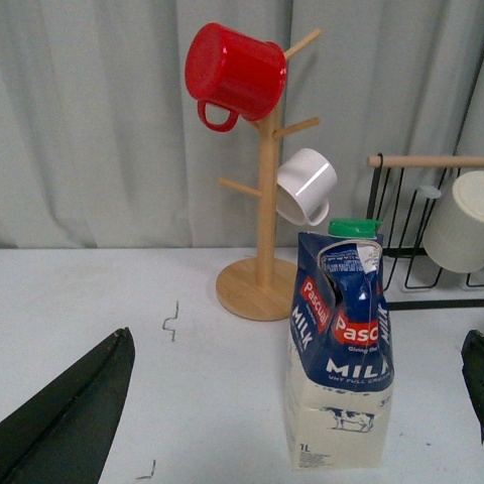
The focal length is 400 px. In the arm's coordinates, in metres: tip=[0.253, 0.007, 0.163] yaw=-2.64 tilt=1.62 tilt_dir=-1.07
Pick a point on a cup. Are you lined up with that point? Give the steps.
Cup: at (235, 71)
Going straight down, the gripper lands: below the picture
Offset right in the picture ≈ -0.024 m
Offset up in the picture ≈ 0.287 m
Picture right, in the arm's axes = (cos(yaw), sin(yaw)) = (cos(-2.64), sin(-2.64)) = (-0.877, -0.481)
Picture up, in the arm's axes = (-sin(yaw), cos(yaw)) = (0.481, -0.877)
Move = offset right * picture right + offset up * picture up = -0.024 * (-0.877, -0.481) + 0.287 * (0.481, -0.877) = (0.159, -0.240) m
Target = tip + move = (0.253, 0.007) + (0.159, -0.240) = (0.412, -0.233) m
Distance to move = sqrt(0.159^2 + (-0.240)^2) = 0.288 m
Lined up (within 0.02 m)? 0.288 >= 0.02, so no
